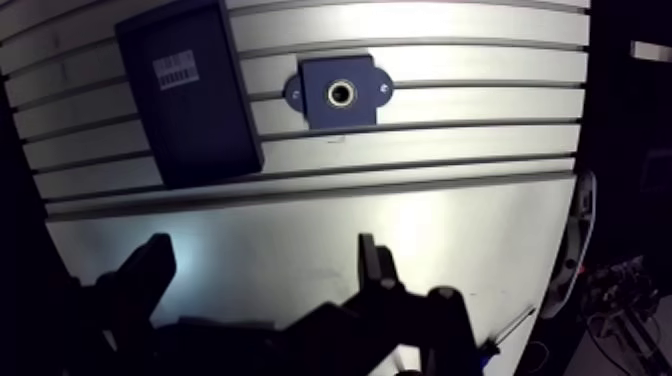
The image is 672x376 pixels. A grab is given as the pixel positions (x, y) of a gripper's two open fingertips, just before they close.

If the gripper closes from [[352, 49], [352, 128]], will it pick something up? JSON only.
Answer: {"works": true}

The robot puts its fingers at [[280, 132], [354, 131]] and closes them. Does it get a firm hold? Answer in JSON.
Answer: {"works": false, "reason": "slips"}

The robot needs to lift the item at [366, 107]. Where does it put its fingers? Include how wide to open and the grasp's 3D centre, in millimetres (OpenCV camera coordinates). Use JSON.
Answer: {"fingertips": [[339, 50], [358, 127]], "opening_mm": 90, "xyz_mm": [19, -119, 408]}

